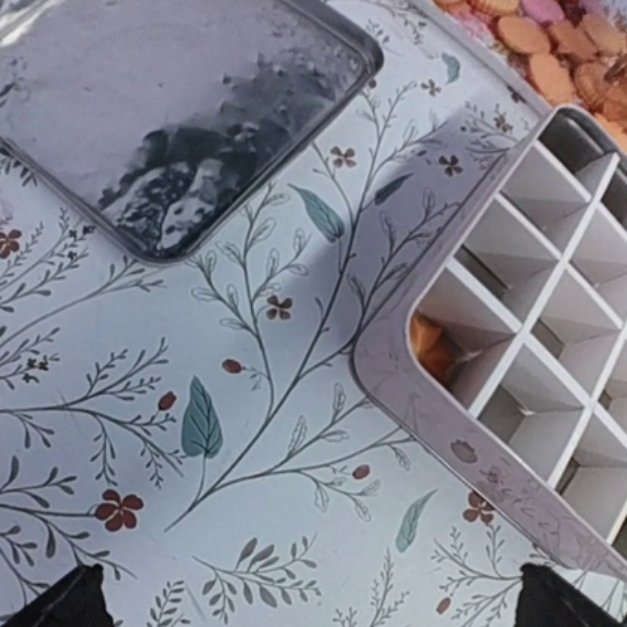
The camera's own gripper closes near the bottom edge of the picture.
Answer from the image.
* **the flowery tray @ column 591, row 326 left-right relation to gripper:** Right.
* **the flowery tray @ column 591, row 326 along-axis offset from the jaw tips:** 14 cm.
